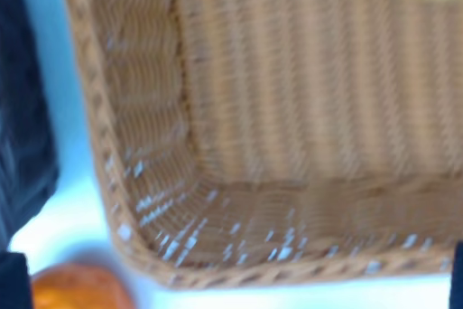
Operator: how far do I still have to push forward to be even with the light orange-brown wicker basket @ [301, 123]
Tell me briefly.
Robot: 181 mm.
Operator: Is the light orange-brown wicker basket right of the gripper or left of it? Tell me briefly.
Robot: right
